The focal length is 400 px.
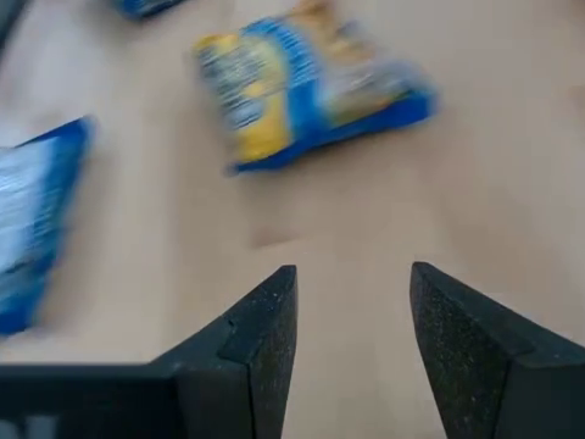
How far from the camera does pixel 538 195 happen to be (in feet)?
0.624

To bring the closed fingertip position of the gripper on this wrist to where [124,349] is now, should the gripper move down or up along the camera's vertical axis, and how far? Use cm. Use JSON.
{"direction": "down", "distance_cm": 4.5}

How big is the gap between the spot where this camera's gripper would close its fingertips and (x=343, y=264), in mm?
87

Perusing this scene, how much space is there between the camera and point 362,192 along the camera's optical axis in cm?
21.6

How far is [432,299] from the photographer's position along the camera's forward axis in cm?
9.1

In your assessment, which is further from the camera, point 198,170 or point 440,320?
point 198,170

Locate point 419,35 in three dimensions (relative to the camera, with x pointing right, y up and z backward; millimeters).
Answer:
(92, 132, -279)

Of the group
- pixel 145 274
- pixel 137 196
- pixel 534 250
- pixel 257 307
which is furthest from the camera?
pixel 137 196

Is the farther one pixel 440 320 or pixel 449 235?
pixel 449 235

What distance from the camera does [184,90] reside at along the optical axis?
0.305 m

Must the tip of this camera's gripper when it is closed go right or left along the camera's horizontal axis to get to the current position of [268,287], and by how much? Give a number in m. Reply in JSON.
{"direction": "left", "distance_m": 0.022}

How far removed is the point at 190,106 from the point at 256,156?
0.104 metres

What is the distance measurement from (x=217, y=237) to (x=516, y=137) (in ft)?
0.572

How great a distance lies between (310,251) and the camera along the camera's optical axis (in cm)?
20.3

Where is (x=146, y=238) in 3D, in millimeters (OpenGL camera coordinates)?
(-83, -11, -233)

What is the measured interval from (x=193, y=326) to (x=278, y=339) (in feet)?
0.433

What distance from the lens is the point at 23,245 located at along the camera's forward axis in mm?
220

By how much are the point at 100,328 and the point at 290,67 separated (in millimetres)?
177

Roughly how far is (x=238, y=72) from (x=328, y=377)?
17.9 cm

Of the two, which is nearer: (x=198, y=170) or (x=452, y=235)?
(x=452, y=235)

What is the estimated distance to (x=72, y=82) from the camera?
0.347 meters

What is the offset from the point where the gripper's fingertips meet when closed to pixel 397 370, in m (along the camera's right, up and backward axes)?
(0.027, -0.045, -0.054)

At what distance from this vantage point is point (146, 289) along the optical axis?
0.700ft

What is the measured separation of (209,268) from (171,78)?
0.181 meters

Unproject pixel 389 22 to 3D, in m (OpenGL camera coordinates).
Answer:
(0.074, 0.150, -0.296)

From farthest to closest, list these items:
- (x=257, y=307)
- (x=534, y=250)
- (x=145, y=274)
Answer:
(x=145, y=274) → (x=534, y=250) → (x=257, y=307)

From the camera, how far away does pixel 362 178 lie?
0.221 meters
